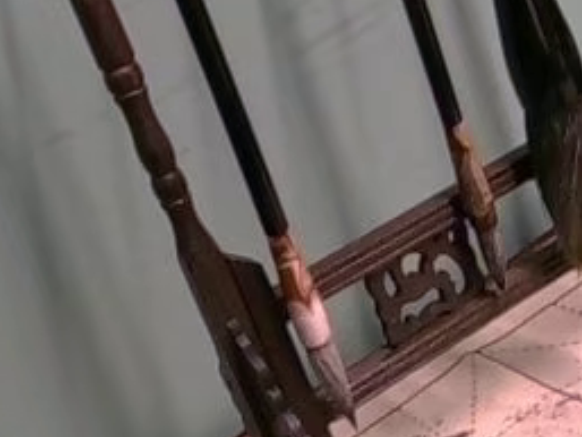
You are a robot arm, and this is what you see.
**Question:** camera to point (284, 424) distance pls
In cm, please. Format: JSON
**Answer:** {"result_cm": 29.6}

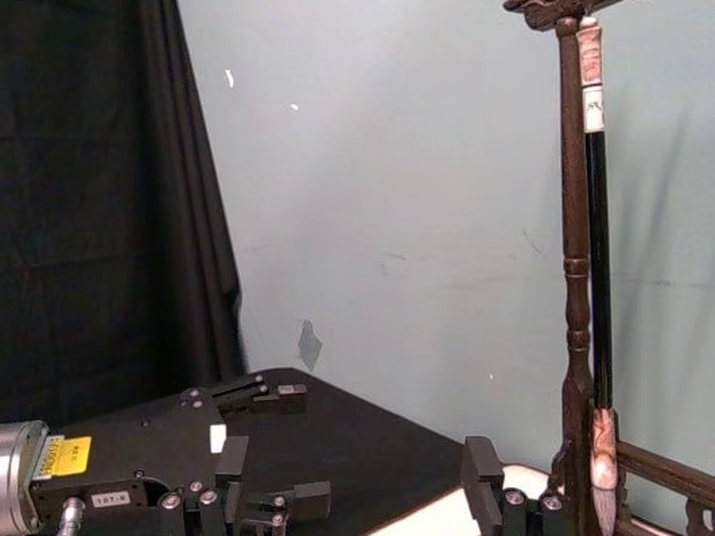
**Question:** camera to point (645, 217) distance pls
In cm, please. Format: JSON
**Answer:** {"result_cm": 36.0}

